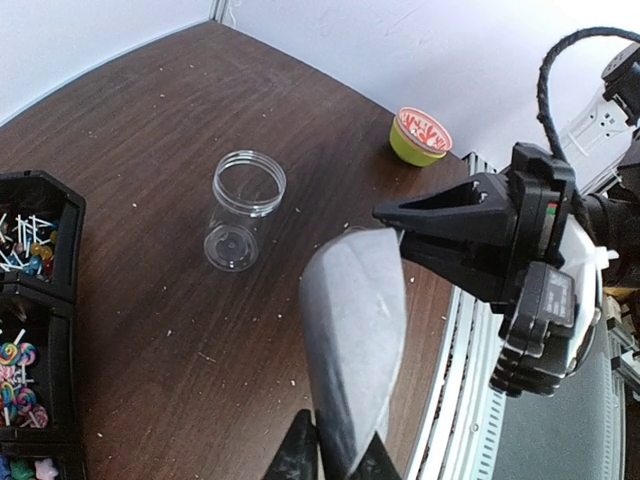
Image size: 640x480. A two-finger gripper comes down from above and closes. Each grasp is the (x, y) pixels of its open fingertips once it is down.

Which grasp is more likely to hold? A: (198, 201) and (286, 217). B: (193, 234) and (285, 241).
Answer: A

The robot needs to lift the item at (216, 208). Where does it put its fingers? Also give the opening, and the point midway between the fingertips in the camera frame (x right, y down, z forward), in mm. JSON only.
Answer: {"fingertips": [[200, 187], [287, 211]], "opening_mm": 84, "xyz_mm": [-77, -47, 298]}

